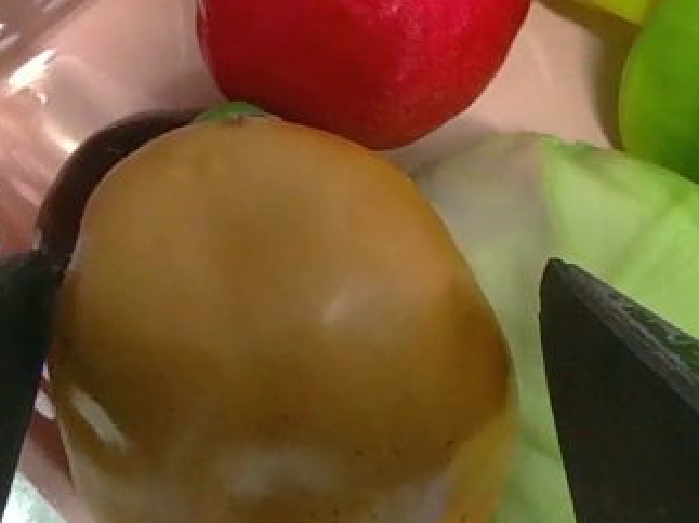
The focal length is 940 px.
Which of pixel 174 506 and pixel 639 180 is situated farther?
pixel 639 180

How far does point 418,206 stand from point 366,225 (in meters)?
0.012

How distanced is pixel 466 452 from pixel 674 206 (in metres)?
0.082

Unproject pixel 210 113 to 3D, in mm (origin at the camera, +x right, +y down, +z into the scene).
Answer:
(-28, -30, 189)

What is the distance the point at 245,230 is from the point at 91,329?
0.079 ft

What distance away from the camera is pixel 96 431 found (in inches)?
4.90

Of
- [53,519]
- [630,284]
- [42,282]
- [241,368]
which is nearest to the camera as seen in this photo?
[241,368]

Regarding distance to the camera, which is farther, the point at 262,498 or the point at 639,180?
the point at 639,180

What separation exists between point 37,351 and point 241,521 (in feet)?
0.154

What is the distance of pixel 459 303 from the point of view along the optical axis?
0.413 feet

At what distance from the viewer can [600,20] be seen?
248mm

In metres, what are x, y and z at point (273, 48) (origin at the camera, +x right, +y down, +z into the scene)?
(-0.014, -0.041, 0.176)

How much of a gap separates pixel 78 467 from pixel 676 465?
81mm

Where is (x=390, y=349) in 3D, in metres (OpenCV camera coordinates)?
(0.005, 0.011, 0.118)

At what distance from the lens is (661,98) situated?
8.56 inches

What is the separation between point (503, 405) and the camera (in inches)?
5.28

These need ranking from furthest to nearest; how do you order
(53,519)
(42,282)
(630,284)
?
(53,519) > (630,284) > (42,282)

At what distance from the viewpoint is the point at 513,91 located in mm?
248

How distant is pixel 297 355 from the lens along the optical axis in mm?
115

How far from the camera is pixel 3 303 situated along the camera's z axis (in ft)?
0.426

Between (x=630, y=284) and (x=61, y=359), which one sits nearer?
(x=61, y=359)

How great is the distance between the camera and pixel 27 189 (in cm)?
22.7

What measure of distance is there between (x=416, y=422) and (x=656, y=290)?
70 millimetres
